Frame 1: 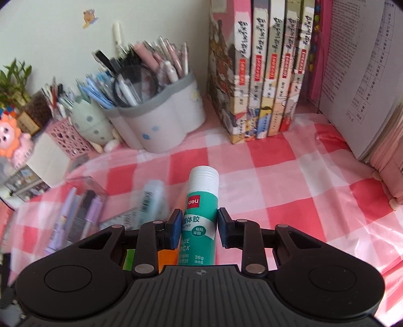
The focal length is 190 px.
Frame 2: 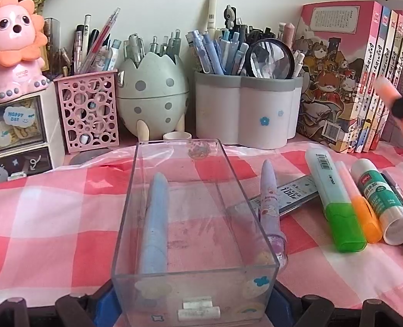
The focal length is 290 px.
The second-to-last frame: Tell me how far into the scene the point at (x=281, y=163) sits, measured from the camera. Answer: 21.8cm.
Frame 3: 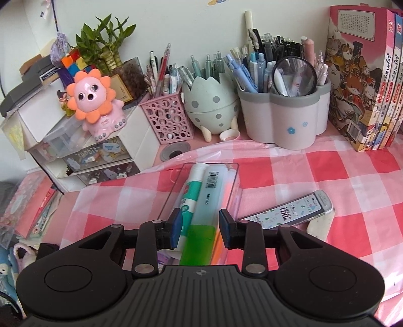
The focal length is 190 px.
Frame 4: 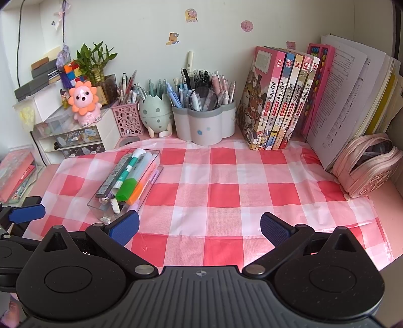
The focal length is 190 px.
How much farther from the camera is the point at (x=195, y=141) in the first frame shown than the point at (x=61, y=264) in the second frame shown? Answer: 11.6cm.
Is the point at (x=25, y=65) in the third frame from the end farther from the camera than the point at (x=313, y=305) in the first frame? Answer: Yes.
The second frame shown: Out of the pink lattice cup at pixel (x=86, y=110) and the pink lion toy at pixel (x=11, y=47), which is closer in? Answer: The pink lion toy.
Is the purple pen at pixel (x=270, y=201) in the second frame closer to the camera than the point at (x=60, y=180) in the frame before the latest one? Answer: Yes.
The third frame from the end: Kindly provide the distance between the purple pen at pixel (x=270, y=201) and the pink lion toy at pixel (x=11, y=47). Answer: 25.5cm.
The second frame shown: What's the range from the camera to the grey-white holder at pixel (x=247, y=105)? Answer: 32.8cm.
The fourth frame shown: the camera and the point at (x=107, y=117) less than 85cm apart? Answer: Yes.
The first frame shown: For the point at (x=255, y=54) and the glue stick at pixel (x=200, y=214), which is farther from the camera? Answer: The point at (x=255, y=54).
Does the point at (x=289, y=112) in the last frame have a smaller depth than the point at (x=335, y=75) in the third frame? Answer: No.
